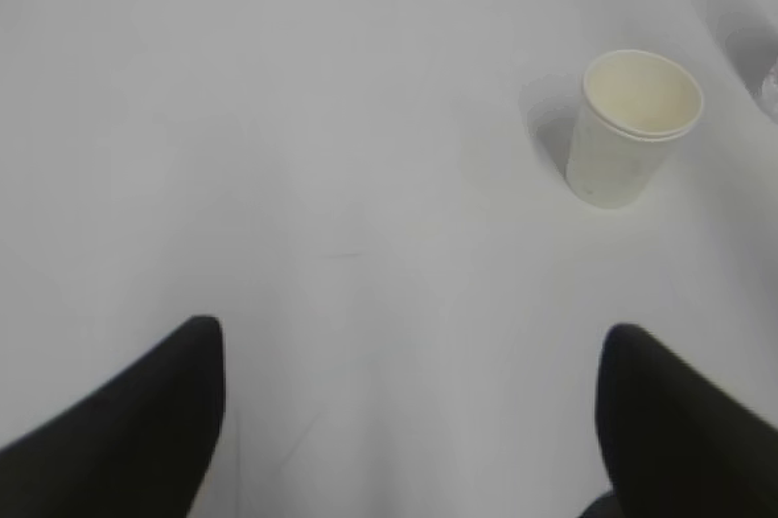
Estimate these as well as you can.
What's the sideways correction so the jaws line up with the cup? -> right by 14.0 centimeters
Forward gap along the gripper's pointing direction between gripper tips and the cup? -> 29.0 centimeters
